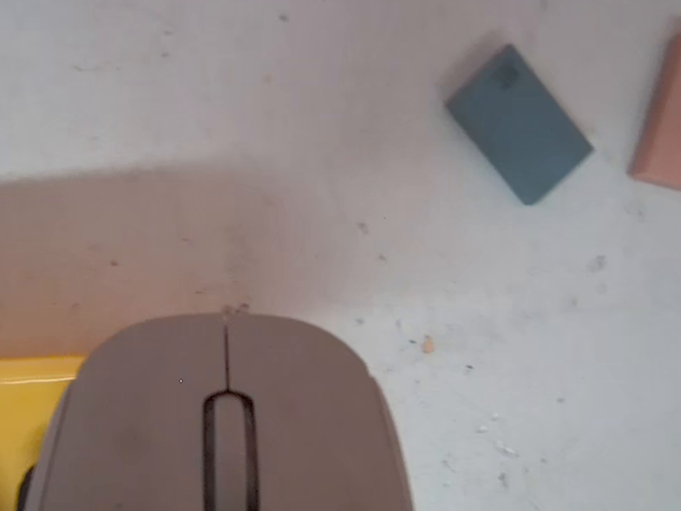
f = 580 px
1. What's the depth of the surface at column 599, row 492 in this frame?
About 234mm
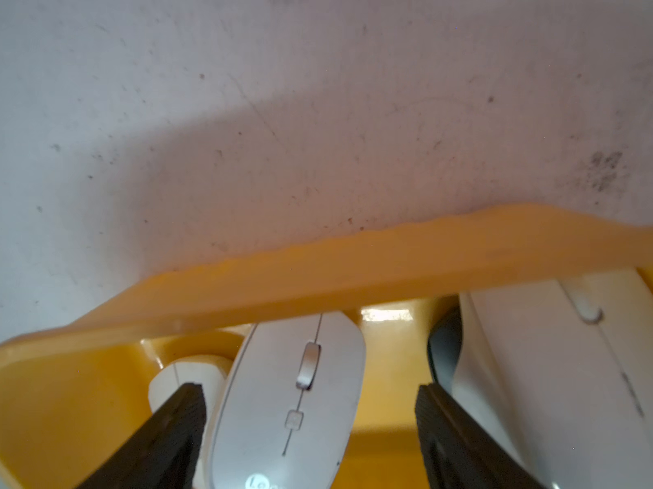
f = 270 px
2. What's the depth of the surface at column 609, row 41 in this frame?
About 96mm
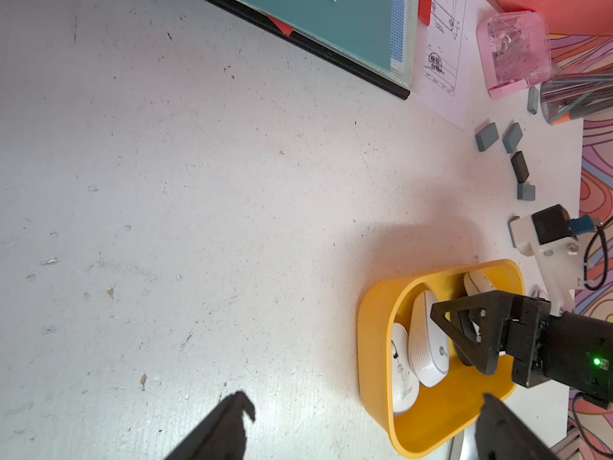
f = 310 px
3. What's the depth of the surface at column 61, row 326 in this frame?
About 216mm
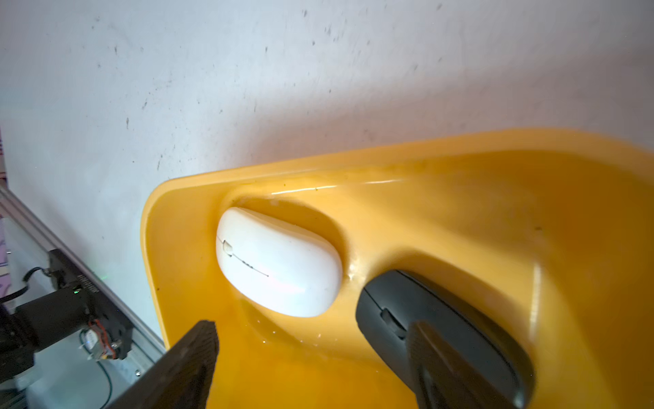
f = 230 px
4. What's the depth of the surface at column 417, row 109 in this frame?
About 132mm
